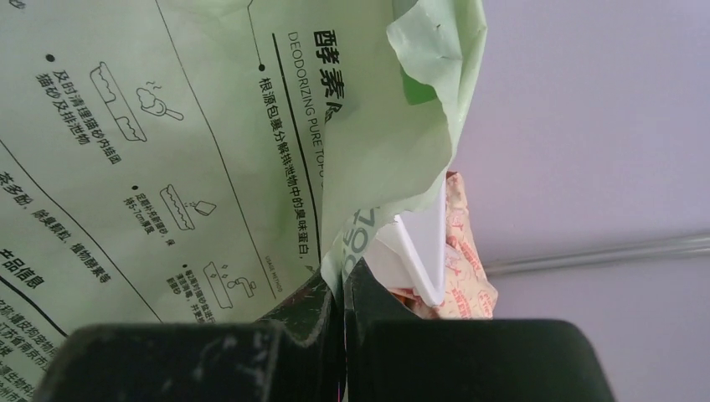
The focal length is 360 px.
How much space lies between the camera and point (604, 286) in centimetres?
72.4

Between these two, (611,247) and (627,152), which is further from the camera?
(611,247)

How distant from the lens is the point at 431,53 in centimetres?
10.5

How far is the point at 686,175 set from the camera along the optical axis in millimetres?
633

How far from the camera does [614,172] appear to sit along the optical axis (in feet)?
2.156

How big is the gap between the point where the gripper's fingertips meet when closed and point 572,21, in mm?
571

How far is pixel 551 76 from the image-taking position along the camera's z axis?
22.72 inches

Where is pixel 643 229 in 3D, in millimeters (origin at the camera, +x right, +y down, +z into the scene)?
(581, 53, 721)

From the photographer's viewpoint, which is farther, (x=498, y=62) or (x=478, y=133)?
(x=478, y=133)

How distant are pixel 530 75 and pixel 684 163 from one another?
32.2 cm

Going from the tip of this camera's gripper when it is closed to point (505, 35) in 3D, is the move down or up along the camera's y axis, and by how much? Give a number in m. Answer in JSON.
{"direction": "up", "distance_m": 0.279}

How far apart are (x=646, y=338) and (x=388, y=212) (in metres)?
0.753

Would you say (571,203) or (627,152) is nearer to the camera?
(627,152)

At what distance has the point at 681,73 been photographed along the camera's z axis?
53.8 cm

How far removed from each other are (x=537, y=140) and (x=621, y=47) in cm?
17.9

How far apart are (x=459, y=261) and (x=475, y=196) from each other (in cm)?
24.6

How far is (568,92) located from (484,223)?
31.2 cm

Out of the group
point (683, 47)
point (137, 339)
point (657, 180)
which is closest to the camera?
point (137, 339)

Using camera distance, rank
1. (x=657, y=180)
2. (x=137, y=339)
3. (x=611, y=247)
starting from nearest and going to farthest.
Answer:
(x=137, y=339) < (x=657, y=180) < (x=611, y=247)

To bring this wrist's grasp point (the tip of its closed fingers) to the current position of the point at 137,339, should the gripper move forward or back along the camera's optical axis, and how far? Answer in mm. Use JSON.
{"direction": "back", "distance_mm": 116}

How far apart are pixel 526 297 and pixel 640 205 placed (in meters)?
0.283

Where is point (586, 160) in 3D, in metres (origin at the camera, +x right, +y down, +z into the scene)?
(0.422, -0.079, 0.655)

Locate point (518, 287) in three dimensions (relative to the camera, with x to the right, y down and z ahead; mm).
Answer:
(365, 188, 805)

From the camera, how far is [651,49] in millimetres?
526

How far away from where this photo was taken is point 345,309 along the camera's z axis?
84 millimetres

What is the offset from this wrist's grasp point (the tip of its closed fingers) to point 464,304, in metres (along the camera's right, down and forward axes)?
(0.161, 0.125, 0.371)

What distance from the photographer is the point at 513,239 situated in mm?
805
